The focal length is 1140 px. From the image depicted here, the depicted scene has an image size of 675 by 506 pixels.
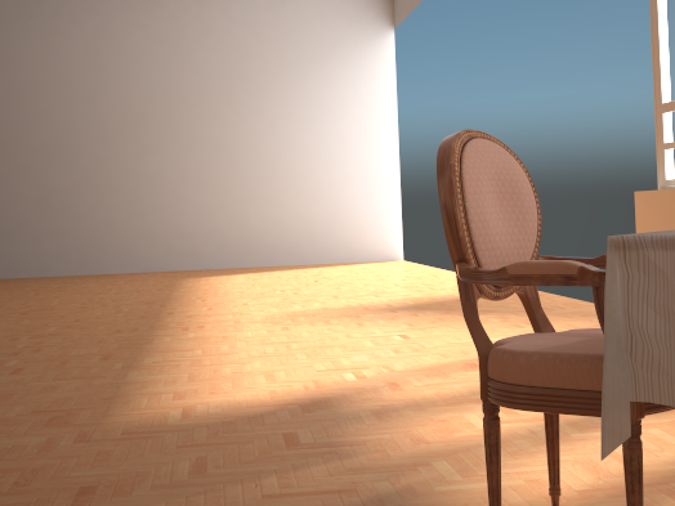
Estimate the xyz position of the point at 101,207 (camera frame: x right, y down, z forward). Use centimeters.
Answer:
(-340, -66, 1655)

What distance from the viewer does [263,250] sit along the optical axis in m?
16.8

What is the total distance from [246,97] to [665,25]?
35.1 feet

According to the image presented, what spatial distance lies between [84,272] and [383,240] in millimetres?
4356

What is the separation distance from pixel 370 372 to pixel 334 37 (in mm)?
12114

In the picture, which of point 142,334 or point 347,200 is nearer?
point 142,334

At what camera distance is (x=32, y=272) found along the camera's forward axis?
16484 millimetres

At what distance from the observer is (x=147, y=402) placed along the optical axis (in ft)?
15.5

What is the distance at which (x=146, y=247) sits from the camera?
54.6ft

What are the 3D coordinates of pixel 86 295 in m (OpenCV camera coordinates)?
(-2.57, 0.43, 11.89)

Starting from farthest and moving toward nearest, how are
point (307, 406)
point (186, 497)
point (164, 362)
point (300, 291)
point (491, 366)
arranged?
point (300, 291), point (164, 362), point (307, 406), point (186, 497), point (491, 366)

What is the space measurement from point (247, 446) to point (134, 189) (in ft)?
43.3

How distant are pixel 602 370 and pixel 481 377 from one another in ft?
1.15

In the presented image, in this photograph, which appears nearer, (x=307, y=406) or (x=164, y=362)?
(x=307, y=406)

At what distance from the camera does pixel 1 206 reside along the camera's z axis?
1640cm

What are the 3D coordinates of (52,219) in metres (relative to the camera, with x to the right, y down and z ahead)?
(-4.08, -0.49, 16.48)

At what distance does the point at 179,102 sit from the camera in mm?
16621

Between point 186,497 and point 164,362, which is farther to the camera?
point 164,362

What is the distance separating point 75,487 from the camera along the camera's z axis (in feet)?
10.8

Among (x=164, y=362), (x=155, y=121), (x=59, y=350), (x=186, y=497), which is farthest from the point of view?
(x=155, y=121)

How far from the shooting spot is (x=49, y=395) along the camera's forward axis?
16.5ft

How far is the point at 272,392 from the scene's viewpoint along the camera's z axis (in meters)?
4.86

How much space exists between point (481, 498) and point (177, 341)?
169 inches
